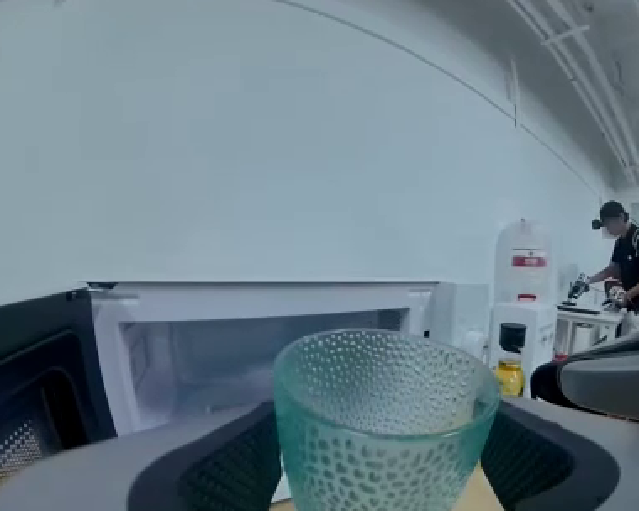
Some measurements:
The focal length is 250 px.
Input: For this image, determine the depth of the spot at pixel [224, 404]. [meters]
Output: Looks like 0.359 m.
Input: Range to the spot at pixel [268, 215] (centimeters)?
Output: Its depth is about 85.4 cm.
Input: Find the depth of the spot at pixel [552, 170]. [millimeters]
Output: Approximately 1594 mm.
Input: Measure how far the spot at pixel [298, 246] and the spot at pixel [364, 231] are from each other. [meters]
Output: I get 0.264 m.
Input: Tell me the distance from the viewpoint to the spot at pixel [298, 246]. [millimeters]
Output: The depth is 886 mm.
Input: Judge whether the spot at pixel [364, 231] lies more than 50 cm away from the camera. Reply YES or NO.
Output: YES
